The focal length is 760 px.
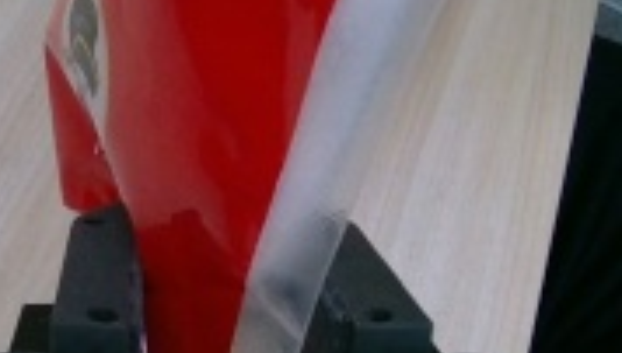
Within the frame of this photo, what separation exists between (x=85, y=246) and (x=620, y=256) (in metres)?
0.288

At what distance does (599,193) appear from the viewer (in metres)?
0.349

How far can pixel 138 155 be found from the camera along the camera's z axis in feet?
0.279

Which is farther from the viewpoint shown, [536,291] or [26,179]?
[536,291]

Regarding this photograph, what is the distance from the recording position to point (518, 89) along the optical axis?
0.257 m

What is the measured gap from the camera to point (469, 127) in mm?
243

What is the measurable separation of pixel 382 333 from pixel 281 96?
0.028 metres

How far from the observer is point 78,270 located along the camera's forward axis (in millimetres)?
88

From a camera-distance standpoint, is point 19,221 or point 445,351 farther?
point 445,351

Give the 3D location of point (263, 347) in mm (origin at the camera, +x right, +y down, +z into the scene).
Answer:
(-5, 19, 84)

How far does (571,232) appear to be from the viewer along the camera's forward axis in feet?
1.109

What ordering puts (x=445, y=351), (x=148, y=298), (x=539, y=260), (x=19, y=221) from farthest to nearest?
1. (x=539, y=260)
2. (x=445, y=351)
3. (x=19, y=221)
4. (x=148, y=298)

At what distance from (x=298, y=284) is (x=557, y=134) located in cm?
18.9

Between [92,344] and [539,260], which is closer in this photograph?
[92,344]

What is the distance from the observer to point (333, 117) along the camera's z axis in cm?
7.2

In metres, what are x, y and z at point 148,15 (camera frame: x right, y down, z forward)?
(-0.016, -0.016, 0.077)

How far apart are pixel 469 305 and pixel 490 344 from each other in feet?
0.037

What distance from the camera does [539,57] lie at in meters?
0.267

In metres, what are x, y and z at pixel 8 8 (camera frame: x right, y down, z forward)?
(-0.085, -0.048, 0.207)

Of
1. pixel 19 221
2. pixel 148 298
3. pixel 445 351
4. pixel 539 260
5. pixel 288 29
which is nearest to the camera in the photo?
pixel 288 29

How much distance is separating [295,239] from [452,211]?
152 mm

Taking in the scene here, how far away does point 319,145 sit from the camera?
7.3 cm
